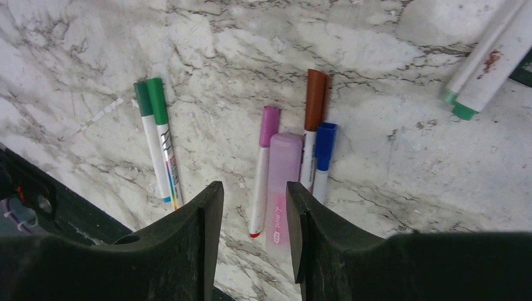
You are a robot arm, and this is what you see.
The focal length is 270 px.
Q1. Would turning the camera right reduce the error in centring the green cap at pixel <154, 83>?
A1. No.

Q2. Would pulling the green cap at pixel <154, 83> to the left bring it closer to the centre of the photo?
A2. No.

